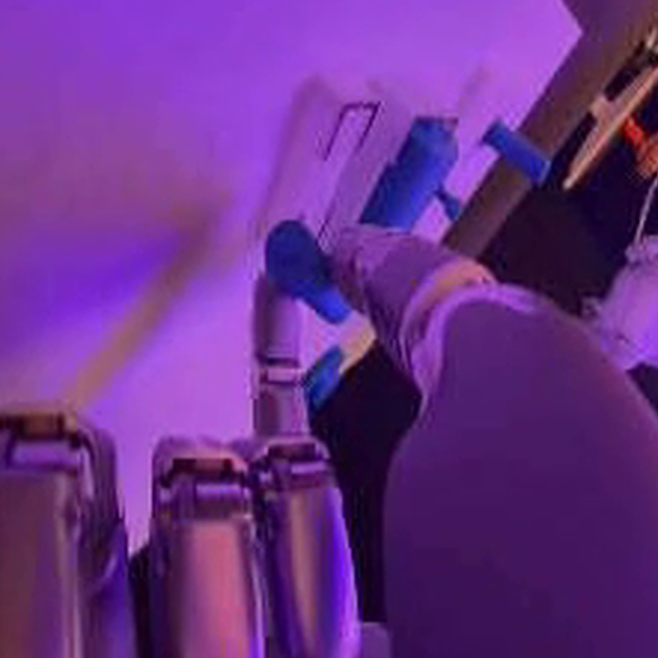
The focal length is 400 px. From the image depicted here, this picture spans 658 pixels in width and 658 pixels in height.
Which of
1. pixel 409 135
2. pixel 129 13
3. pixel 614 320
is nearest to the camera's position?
pixel 129 13

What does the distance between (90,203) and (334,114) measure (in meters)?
0.07

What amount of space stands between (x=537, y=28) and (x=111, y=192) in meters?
0.23

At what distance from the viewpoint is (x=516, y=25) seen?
0.568ft

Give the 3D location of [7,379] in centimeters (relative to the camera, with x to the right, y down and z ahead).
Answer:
(-9.1, 0.8, 9.2)

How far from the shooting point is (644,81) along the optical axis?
3.754ft

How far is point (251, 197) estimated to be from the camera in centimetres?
13.2

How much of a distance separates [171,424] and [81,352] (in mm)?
88

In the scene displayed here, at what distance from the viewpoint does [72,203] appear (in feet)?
0.27

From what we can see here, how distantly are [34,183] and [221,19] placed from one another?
0.05 m

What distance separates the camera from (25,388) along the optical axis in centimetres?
10.0

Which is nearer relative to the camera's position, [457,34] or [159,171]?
[159,171]

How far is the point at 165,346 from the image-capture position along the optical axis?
14.9 centimetres

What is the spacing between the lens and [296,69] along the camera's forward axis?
0.348 ft

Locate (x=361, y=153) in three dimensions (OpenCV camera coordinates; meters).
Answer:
(0.011, -0.049, 0.136)

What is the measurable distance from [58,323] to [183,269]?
4.3 centimetres

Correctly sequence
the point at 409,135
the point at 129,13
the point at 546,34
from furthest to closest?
the point at 546,34
the point at 409,135
the point at 129,13

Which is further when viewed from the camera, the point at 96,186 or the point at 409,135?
the point at 409,135

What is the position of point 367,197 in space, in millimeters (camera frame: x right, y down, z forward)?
(15, -42, 157)

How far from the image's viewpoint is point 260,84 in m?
0.10

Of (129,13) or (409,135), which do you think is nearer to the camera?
(129,13)

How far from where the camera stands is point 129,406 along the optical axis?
0.15 metres

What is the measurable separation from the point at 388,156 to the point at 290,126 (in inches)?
1.60
